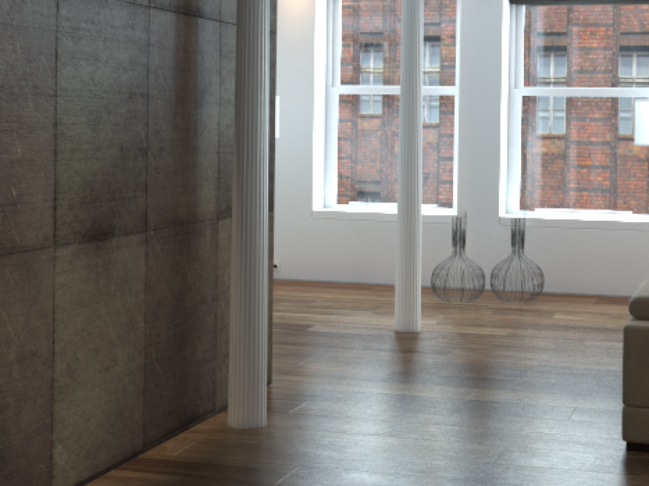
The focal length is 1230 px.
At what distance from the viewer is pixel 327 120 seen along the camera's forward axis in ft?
39.0

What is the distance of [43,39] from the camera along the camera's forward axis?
4755 millimetres

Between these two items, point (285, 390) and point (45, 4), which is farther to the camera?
point (285, 390)

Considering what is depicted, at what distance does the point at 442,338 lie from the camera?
8693mm

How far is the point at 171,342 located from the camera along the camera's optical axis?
5.92m

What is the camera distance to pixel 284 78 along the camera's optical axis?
1164 cm

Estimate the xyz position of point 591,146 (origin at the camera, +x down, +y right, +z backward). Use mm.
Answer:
(-875, 2432, -11061)

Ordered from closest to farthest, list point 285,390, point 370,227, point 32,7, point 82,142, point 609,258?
point 32,7, point 82,142, point 285,390, point 609,258, point 370,227

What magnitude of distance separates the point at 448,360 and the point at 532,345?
33.0 inches

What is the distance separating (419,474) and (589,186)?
6267 millimetres

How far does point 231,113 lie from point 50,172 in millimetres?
1721

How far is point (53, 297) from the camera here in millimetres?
4937

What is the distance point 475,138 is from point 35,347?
684 cm

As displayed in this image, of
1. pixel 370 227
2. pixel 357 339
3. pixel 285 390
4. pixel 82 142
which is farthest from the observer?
pixel 370 227

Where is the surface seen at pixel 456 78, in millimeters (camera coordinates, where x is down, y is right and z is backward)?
(-1545, 1238, -11455)

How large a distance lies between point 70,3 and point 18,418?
161 centimetres

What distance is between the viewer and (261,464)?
18.1 feet

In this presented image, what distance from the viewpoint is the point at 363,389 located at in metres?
7.04

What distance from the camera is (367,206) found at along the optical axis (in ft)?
38.8

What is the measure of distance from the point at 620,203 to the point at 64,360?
23.3 ft

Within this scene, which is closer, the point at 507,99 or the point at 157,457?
the point at 157,457

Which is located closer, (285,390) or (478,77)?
(285,390)

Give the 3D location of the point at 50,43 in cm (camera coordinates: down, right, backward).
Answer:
(-77, -105, -480)
